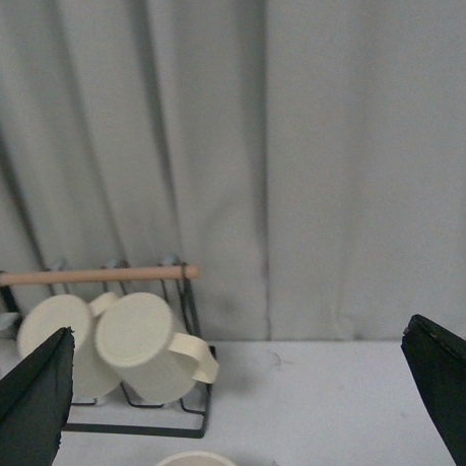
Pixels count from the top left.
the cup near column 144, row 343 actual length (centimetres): 11.6
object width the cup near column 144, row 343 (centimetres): 7.1
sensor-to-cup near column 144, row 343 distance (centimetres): 34.9
